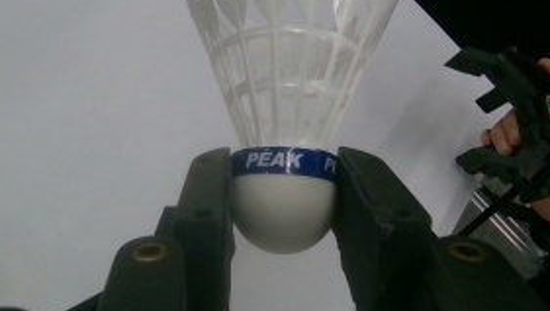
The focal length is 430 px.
viewer distance to the surface at column 384, row 51 (mm): 493
farther object (the surface at column 141, row 200 | the surface at column 271, row 231): surface at column 141, row 200
which nearer the surface at column 370, row 141 vs the surface at column 292, row 202: surface at column 292, row 202
the surface at column 333, row 122 z-depth (mm): 99
